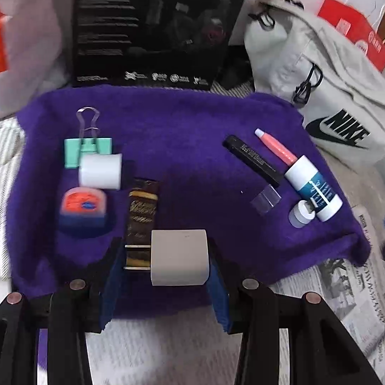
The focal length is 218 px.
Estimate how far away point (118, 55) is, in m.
0.234
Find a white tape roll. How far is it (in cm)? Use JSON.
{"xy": [101, 171], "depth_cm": 16.0}
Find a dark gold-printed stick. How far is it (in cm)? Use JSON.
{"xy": [139, 218], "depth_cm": 16.1}
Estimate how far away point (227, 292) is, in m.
0.073
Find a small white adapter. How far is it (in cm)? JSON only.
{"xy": [301, 212], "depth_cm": 18.0}
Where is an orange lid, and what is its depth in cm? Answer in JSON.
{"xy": [84, 210], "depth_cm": 14.5}
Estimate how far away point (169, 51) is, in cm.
24.4
